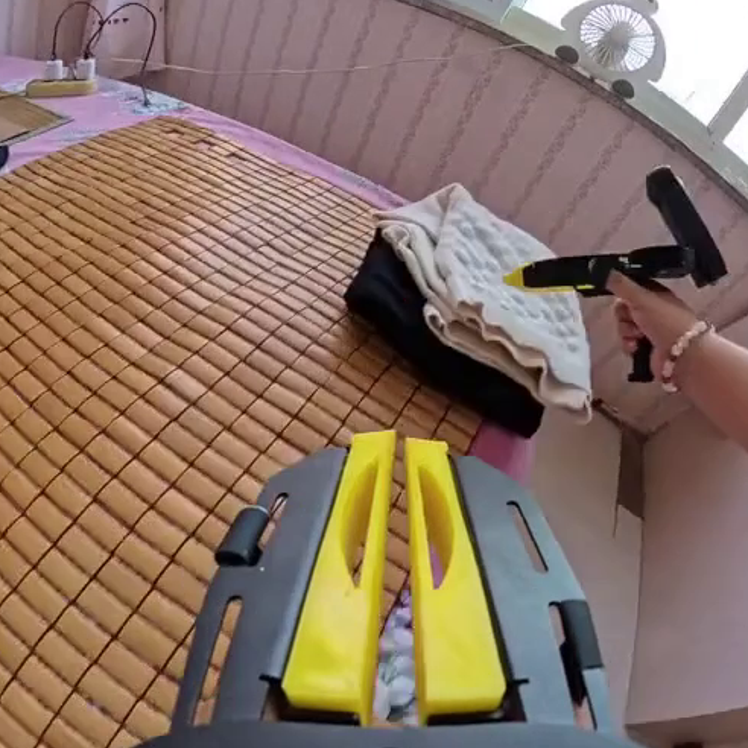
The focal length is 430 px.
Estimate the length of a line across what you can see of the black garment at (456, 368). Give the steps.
Real size ≈ 26.3 cm
Opposite edges: (361, 268), (517, 433)
Size in the image = √((517 − 361)² + (433 − 268)²) = 227 px
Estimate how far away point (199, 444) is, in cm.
34.7
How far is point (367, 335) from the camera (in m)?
0.504
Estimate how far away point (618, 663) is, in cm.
110.3
